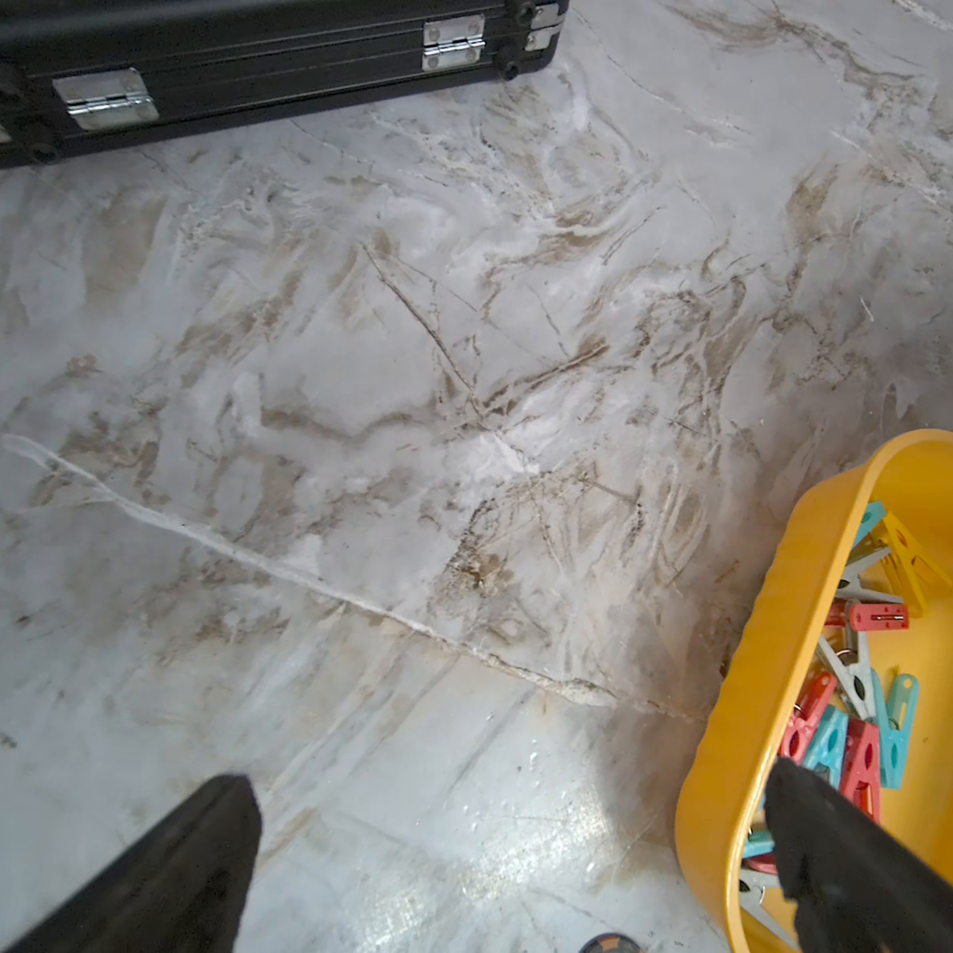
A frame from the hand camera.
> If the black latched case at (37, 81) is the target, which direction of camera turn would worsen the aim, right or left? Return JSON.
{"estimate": "right"}
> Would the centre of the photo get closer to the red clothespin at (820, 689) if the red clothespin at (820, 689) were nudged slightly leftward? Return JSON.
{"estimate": "yes"}
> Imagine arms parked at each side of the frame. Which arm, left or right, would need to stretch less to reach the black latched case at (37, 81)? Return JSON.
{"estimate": "left"}
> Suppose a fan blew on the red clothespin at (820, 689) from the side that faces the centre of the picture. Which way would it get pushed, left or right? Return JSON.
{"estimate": "right"}
